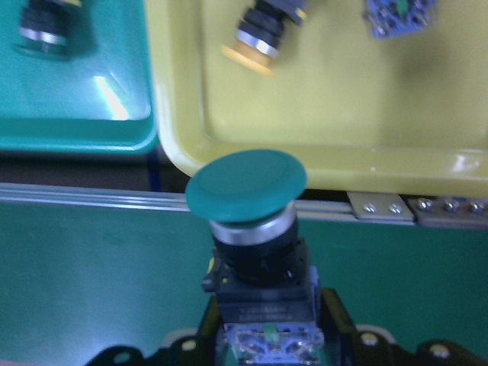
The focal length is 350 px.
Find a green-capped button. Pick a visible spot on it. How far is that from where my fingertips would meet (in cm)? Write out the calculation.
Where the fingertips would meet: pixel (271, 310), depth ≈ 16.0 cm
Green-capped button: pixel (246, 186), depth ≈ 10.6 cm
Forward = object depth - fingertip depth = 10.6 - 16.0 = -5.4 cm
Right of the fingertips ≈ -1.1 cm
Down from the fingertips ≈ -5.7 cm
Straight-line distance = √(forward² + right² + down²) = √((-5.4)² + (-1.1)² + (-5.7)²) = 7.9 cm
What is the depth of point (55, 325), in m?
0.276
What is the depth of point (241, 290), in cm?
11.3
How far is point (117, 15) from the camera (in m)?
0.250
